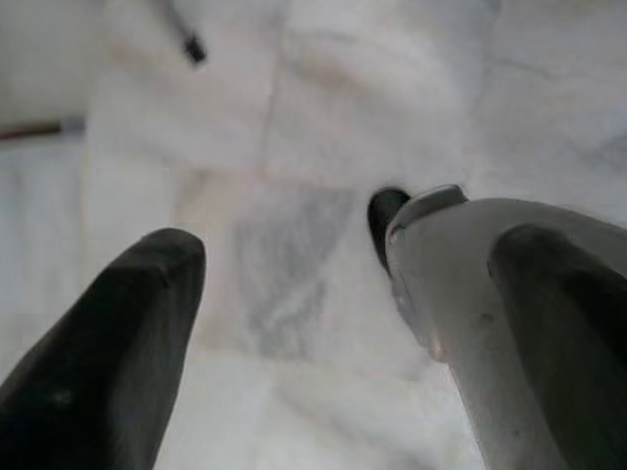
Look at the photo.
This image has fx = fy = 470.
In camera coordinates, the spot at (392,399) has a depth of 62.3 centimeters.
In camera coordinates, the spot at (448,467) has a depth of 62.7 centimeters.
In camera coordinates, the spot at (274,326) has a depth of 63.1 centimeters.
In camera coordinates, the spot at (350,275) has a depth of 61.1 centimeters.
